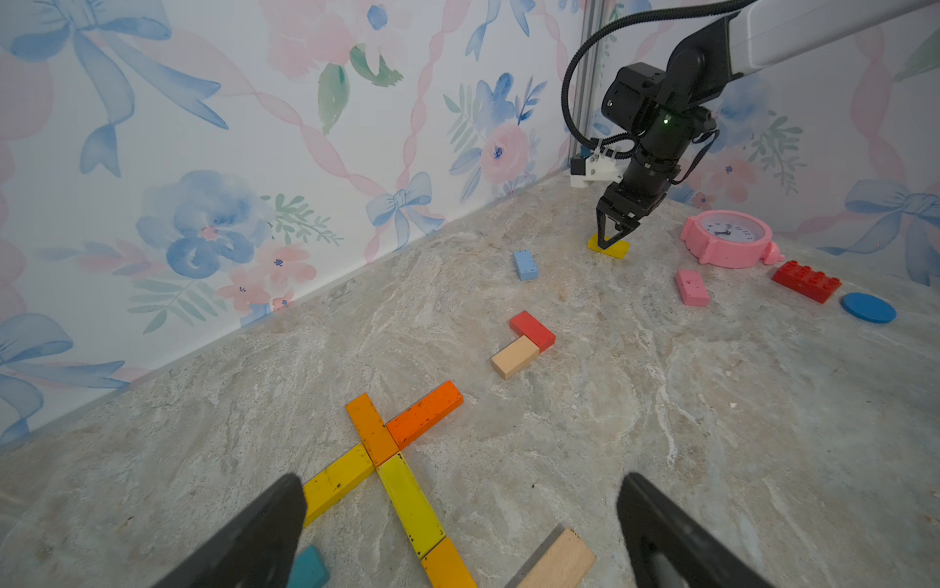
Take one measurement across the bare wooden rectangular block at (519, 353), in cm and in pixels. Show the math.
Real size ≈ 6.2 cm
Opposite edges: (496, 370), (534, 343)
Size in the image = sqrt((534 - 496)^2 + (370 - 343)^2) = 47 px
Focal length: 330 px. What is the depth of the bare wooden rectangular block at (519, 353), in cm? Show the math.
Depth = focal length * real size / size in the image = 330 * 6.2 / 47 = 43.5 cm
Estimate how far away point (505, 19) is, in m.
0.595
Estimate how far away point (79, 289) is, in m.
0.413
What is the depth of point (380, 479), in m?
0.343
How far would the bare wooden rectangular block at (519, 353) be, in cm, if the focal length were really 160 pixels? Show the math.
Depth = focal length * real size / size in the image = 160 * 6.2 / 47 = 21.1 cm
